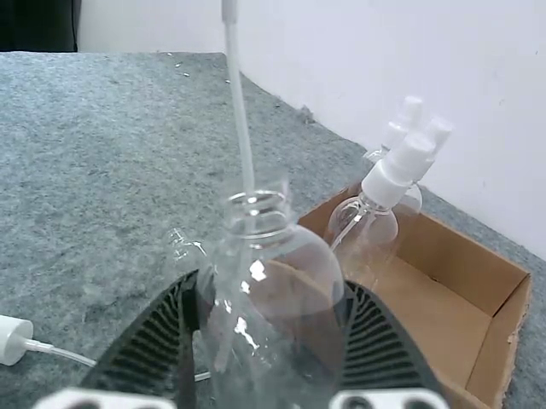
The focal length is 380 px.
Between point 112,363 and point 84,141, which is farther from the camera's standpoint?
point 84,141

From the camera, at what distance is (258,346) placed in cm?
10.7

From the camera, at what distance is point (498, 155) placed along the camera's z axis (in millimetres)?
493

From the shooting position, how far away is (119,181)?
0.372 m

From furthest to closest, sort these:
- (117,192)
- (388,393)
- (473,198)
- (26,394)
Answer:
1. (473,198)
2. (117,192)
3. (26,394)
4. (388,393)

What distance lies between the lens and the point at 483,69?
474 mm

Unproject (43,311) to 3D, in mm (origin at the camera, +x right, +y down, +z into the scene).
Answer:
(-153, 68, 249)

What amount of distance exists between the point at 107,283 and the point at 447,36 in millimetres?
479

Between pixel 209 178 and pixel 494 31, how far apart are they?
37.4cm

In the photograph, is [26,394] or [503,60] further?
[503,60]

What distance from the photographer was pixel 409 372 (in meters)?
0.080

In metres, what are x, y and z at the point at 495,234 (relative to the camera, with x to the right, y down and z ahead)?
(0.282, 0.038, 0.506)

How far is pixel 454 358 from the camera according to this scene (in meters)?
0.308

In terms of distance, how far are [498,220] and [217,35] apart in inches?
23.77

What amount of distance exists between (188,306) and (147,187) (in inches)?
11.31

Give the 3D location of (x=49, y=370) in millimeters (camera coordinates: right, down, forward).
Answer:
(-131, 93, 218)

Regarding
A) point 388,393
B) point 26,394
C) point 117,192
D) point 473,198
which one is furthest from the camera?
point 473,198

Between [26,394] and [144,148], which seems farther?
[144,148]

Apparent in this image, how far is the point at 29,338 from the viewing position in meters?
0.221

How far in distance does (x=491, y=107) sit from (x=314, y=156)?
0.756ft

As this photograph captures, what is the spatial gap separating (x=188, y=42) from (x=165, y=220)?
0.624 metres

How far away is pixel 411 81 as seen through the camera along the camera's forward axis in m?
0.535

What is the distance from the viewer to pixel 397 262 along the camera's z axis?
38.8 centimetres
